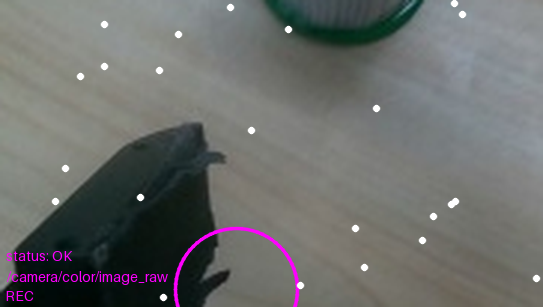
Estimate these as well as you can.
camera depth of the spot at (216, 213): 14 cm
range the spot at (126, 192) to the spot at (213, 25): 7 cm
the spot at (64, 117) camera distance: 14 cm
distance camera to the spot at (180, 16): 14 cm
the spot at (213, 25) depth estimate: 14 cm
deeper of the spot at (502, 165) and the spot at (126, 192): the spot at (502, 165)
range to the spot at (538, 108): 13 cm
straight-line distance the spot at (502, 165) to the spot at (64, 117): 9 cm
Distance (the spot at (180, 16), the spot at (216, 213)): 4 cm
